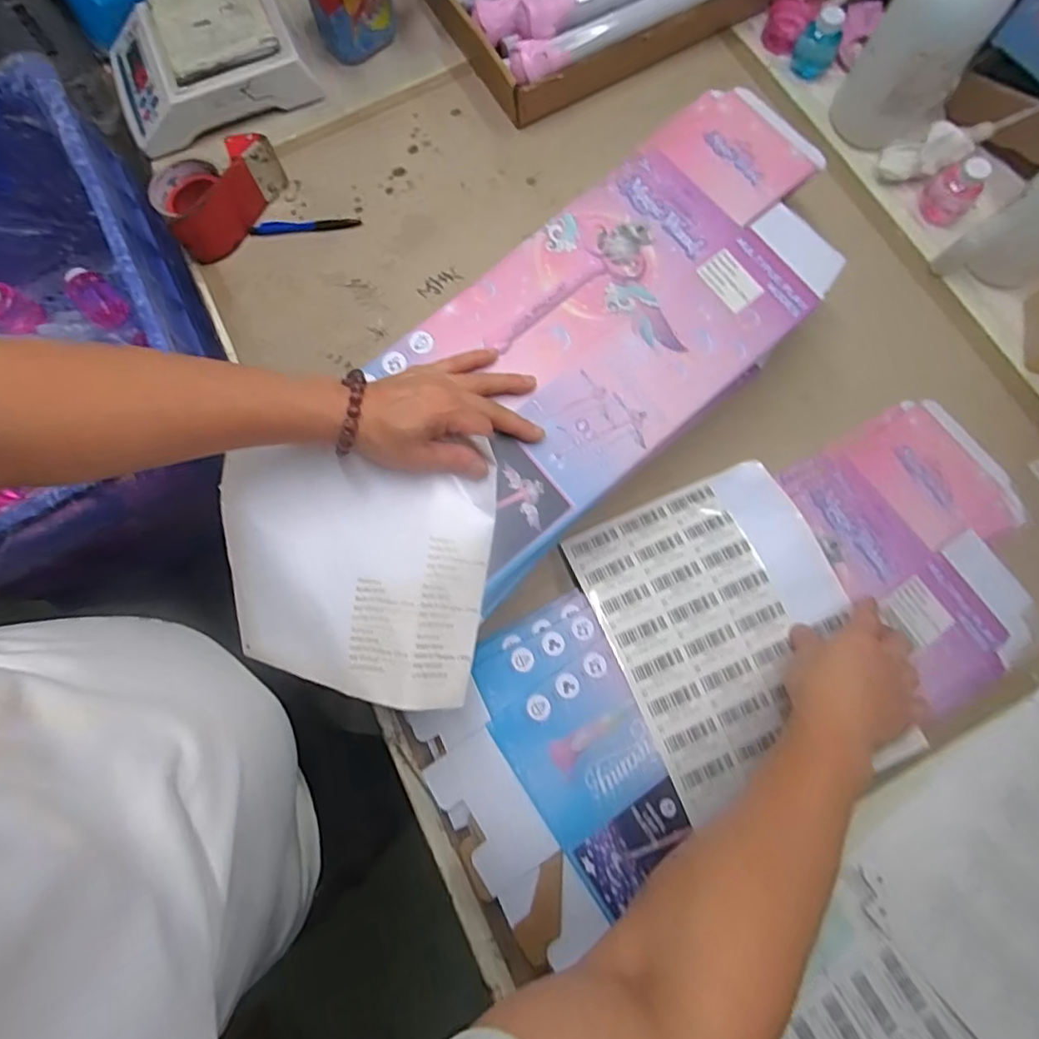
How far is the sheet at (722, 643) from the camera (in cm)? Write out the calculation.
Edge pixels: (579, 534), (713, 817)
Real size ≈ 27.7 cm
Size in pixels = √((713 − 579)² + (817 − 534)²) = 313 px
Focal length ≈ 570 px
Distance from the camera = focal length × real size / size in pixels = 570 × 27.7 / 313 = 50.4 cm
